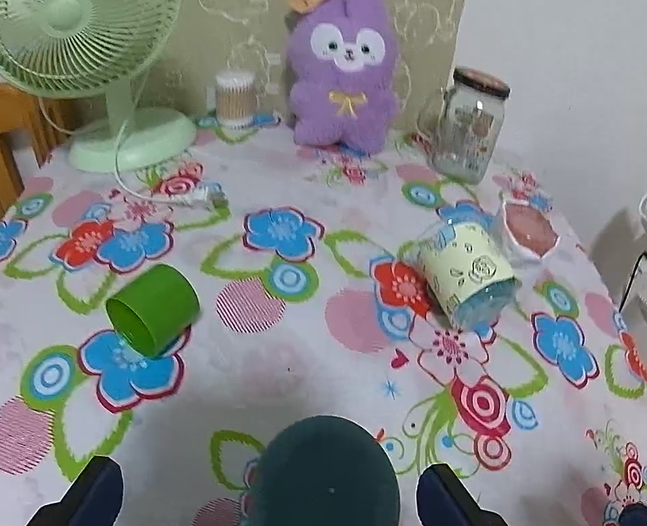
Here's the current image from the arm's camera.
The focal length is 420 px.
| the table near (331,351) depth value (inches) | 11.7 |
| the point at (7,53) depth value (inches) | 11.5 |
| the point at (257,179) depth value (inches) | 18.1 |
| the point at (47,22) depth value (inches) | 11.0 |
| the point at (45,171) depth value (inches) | 17.8 |
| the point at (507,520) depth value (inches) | 8.5 |
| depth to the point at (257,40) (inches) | 20.7 |
